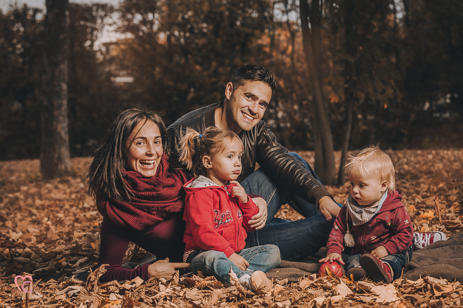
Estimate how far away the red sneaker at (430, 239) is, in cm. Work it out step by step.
Edges: (412, 240), (446, 239)
True size parallel to the image plane ≈ 25.5 cm
Apparent size = √((446 − 412)² + (240 − 239)²) = 34 px
Focal length ≈ 370 px
Depth = focal length × true size / apparent size = 370 × 25.5 / 34 = 277.5 cm
